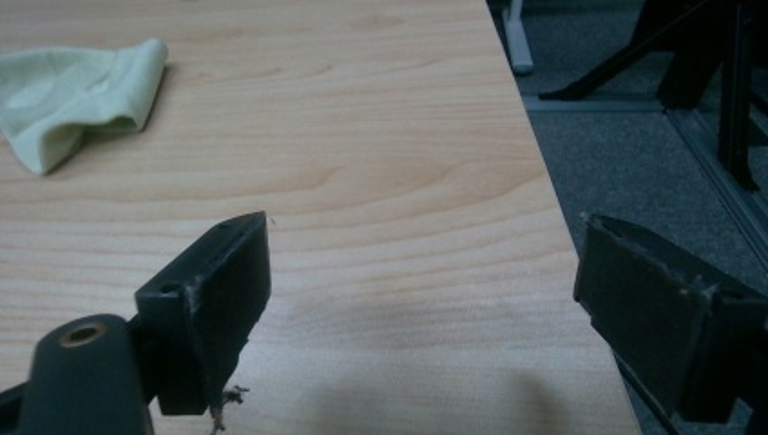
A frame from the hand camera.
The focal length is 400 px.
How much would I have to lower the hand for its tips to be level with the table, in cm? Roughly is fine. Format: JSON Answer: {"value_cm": 3}
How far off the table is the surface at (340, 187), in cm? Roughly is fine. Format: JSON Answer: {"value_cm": 0}
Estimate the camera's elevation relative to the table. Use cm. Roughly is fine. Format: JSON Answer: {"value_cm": 12}
